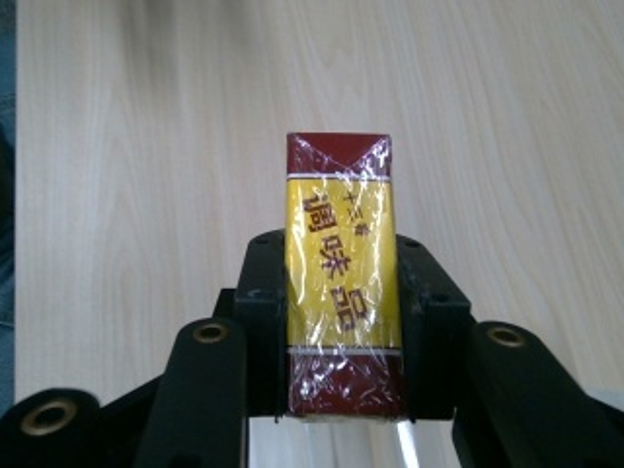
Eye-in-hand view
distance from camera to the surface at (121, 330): 269 mm
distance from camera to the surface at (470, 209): 335 mm
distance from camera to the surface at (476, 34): 381 mm
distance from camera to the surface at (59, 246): 276 mm
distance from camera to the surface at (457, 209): 333 mm
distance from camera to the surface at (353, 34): 360 mm
